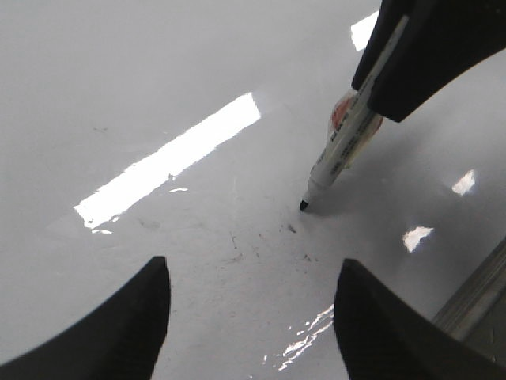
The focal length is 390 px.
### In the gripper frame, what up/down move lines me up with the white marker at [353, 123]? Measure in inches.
1.0 in up

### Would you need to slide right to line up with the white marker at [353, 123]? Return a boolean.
True

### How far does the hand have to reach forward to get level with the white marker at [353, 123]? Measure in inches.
Roughly 4.0 in

